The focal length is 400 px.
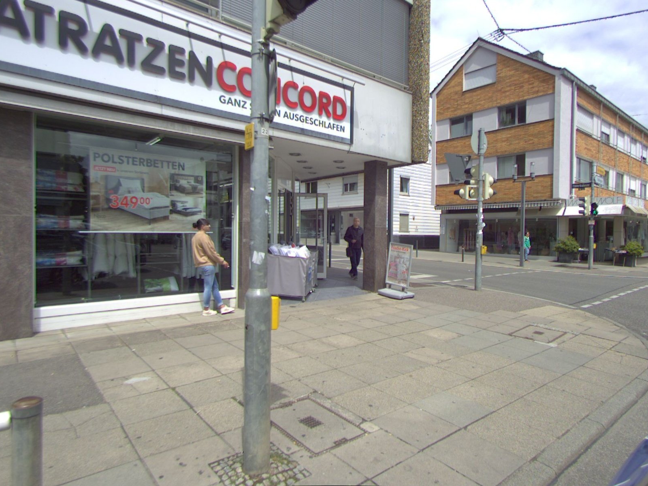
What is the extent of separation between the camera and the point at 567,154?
2067 centimetres

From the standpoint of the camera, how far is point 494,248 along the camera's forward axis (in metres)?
26.5

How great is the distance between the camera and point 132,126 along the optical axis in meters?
5.80

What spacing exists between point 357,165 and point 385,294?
3.24 meters

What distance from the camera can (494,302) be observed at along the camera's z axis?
7.97 m

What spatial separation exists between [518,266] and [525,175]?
6534 mm

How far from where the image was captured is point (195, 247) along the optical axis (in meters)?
6.38

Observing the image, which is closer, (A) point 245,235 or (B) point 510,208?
(A) point 245,235

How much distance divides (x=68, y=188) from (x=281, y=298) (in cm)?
390

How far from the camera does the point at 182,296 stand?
21.3 feet

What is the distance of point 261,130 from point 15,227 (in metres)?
4.27

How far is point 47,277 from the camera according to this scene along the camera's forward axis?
7427mm

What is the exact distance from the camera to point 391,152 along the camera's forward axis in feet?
28.5

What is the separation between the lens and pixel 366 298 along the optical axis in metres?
8.18

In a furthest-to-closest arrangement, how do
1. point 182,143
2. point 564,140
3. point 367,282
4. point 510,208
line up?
point 510,208
point 564,140
point 367,282
point 182,143

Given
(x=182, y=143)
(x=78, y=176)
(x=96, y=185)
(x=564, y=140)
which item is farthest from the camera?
(x=564, y=140)

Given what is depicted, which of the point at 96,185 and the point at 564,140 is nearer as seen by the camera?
the point at 96,185

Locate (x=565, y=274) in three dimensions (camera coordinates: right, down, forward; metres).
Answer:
(8.86, 1.11, 14.49)

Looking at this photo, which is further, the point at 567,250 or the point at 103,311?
the point at 567,250

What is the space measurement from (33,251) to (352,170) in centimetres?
728

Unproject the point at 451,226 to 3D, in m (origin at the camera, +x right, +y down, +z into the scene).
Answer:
(8.73, -1.08, 27.14)

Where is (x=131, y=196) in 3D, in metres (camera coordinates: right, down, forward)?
(-2.89, -0.67, 6.12)

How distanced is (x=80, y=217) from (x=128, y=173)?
0.98 meters
